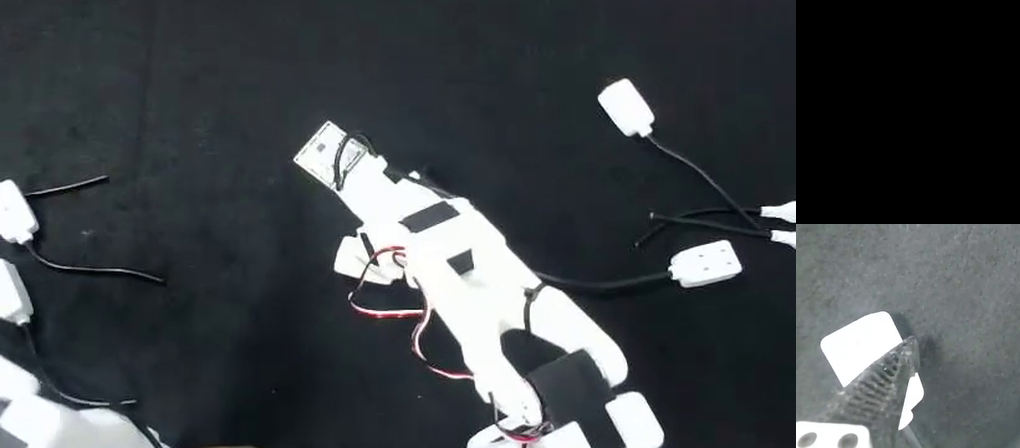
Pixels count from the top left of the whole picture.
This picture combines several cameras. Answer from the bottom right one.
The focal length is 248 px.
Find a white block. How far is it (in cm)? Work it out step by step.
Pixel: (860, 345)
Opposite edges: (830, 364), (896, 326)
Size in pixels = sqrt((896 - 830)^2 + (364 - 326)^2) = 76 px
Actual size: about 3.7 cm
Depth = focal length * actual size / size in pixels = 248 * 3.7 / 76 = 12.1 cm
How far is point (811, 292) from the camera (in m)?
0.12
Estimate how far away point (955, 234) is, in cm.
13.1
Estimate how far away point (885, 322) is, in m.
0.13
